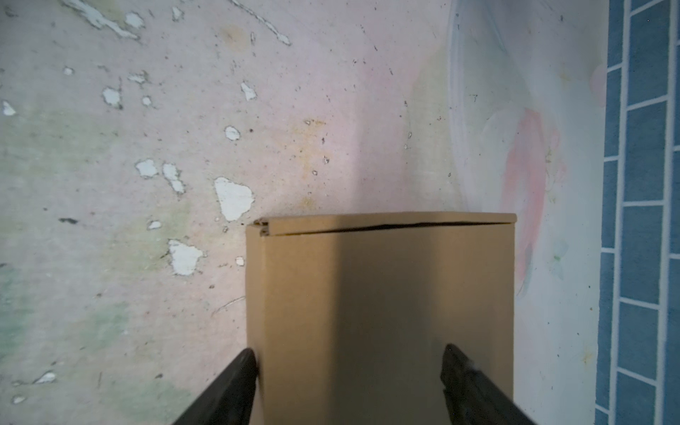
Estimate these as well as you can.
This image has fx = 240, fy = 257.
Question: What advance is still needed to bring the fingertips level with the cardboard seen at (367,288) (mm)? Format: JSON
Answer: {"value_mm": 17}

